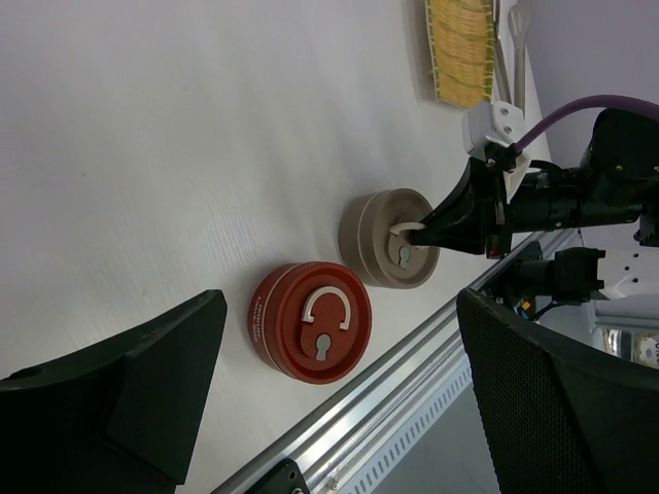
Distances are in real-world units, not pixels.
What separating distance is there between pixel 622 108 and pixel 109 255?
1.354 feet

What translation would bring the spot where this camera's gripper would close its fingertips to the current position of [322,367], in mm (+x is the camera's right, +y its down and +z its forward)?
(-12, 96, 237)

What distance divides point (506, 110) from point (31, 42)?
366 millimetres

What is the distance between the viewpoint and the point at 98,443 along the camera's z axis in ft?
0.241

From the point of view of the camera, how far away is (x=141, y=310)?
0.339 metres

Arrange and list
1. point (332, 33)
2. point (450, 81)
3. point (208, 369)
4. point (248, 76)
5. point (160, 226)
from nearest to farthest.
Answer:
point (208, 369)
point (160, 226)
point (248, 76)
point (332, 33)
point (450, 81)

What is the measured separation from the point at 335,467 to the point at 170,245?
310 millimetres

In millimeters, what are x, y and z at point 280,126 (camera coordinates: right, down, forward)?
(-58, -131, 431)

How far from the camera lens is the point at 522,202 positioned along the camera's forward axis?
363 mm

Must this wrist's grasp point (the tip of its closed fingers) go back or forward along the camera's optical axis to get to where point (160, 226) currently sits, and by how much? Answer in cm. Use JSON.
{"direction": "forward", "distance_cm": 20.1}

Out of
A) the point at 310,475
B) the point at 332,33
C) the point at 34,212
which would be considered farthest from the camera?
the point at 332,33

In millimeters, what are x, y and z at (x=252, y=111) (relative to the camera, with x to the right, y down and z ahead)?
(-84, -139, 410)

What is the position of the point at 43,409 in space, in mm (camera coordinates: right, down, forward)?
(-44, 25, 61)

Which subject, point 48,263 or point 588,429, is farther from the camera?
point 48,263

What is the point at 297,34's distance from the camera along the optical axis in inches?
17.66

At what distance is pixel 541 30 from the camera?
804 mm

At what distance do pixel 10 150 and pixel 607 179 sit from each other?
17.41 inches

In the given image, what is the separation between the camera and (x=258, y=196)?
41.2 centimetres

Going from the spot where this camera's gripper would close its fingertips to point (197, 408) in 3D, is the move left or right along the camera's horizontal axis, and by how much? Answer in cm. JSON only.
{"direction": "left", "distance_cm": 4.3}

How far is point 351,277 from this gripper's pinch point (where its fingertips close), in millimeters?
255

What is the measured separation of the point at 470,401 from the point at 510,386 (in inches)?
23.04

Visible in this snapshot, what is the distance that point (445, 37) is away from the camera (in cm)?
60.8

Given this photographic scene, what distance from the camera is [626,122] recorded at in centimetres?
29.0

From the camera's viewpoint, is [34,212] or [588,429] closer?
[588,429]

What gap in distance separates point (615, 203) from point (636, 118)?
2.66 inches

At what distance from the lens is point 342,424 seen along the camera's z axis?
0.468 m
